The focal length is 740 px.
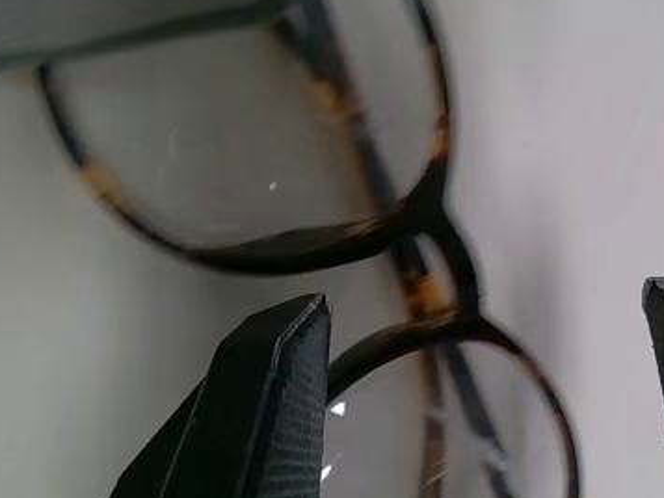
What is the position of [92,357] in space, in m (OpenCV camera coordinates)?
(-0.029, 0.013, 0.092)

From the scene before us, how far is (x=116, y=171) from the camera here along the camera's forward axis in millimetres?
95

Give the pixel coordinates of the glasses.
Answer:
(430, 225)

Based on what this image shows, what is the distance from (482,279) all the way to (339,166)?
39mm

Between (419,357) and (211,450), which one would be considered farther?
(419,357)

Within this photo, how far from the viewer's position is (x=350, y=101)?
113mm

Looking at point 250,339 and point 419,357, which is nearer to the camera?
point 250,339

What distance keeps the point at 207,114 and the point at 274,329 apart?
0.033 m

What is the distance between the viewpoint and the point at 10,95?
0.288ft

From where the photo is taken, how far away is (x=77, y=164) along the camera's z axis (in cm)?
9.3

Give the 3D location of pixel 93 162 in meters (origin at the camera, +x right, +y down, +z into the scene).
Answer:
(-0.029, -0.011, 0.094)

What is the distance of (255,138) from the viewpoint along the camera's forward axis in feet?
0.346

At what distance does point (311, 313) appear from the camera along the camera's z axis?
0.094 metres

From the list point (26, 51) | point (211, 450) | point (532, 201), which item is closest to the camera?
point (211, 450)

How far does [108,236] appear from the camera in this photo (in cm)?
9.4

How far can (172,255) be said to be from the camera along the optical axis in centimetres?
9.9

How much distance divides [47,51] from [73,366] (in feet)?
0.123

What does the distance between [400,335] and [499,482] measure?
3.9 centimetres
